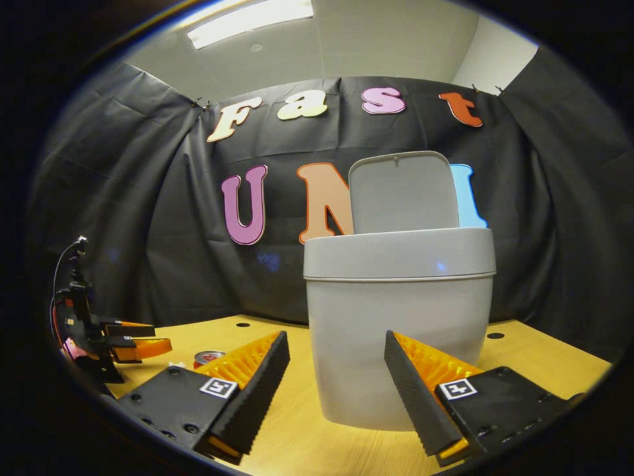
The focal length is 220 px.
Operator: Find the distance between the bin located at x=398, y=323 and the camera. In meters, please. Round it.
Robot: I'd estimate 0.16 meters.
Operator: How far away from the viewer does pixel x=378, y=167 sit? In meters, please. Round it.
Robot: It's 0.35 meters away.
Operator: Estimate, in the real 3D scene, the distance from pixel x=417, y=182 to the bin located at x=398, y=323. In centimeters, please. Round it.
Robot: Somewhere around 27 centimeters.
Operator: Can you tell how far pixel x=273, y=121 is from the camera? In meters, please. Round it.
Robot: Looks like 0.79 meters.
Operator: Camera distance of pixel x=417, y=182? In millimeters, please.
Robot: It's roughly 318 millimeters from the lens.
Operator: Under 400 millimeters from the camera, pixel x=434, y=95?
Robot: No.
